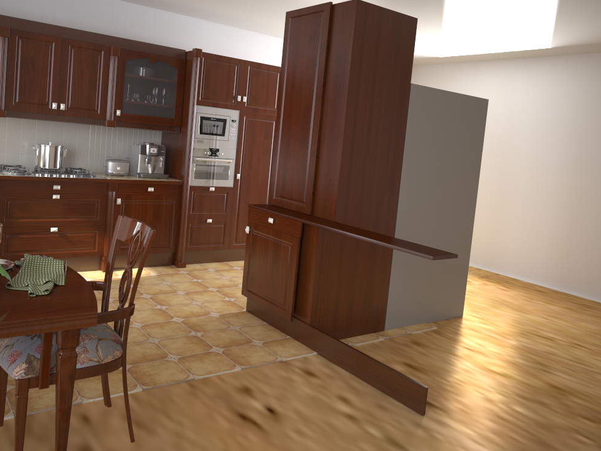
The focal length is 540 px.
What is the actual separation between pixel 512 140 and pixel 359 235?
3.86 m

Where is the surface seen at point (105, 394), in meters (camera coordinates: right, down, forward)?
(-0.75, 0.64, 2.13)

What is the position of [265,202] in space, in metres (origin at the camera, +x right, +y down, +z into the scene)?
(-0.37, -0.24, 5.64)

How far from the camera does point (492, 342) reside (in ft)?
12.9

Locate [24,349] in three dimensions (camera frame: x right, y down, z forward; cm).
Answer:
(-85, 38, 169)

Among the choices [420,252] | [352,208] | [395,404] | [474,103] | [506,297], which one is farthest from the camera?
[506,297]

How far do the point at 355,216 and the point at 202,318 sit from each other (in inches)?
50.3

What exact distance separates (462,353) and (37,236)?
336 cm

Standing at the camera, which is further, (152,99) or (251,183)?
(251,183)

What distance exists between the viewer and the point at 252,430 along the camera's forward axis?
97.2 inches

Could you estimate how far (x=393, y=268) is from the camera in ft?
12.7

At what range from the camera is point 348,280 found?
3.61m

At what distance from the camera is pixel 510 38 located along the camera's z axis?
16.4 ft

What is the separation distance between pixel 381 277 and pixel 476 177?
1.21 m

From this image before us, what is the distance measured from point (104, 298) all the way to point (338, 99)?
197 centimetres

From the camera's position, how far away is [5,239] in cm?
424

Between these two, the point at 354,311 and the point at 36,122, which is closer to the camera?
the point at 354,311

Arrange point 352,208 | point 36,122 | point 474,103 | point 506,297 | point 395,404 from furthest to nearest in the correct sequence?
point 506,297 → point 36,122 → point 474,103 → point 352,208 → point 395,404

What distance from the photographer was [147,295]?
4201 millimetres

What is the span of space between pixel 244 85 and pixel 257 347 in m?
2.83

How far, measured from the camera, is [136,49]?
4675 mm

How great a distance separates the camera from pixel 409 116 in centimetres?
369

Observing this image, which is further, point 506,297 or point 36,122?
point 506,297
